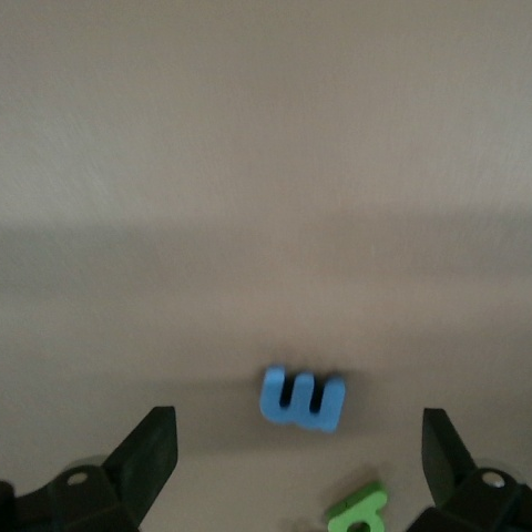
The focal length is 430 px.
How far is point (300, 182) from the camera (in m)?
0.184
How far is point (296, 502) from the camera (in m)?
0.206
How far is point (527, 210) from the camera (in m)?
0.189
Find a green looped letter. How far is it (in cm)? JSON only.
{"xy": [358, 508], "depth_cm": 19.9}
